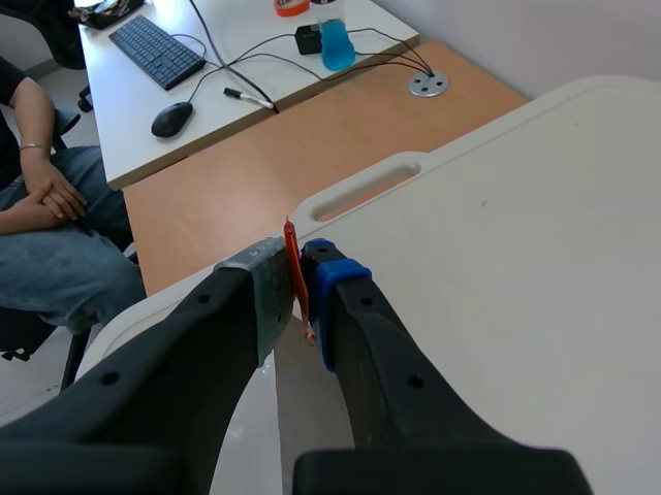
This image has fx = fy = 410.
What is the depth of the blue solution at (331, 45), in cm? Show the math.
Real span ≈ 5.8 cm
Edge pixels: (322, 49), (349, 40)
Span in pixels = sqrt((349 - 322)^2 + (49 - 40)^2) = 28 px
Distance from the camera = focal length * real span / span in pixels = 410 * 5.8 / 28 = 84.9 cm
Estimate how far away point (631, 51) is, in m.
0.490
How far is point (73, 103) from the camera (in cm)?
229.9
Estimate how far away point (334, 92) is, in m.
0.796
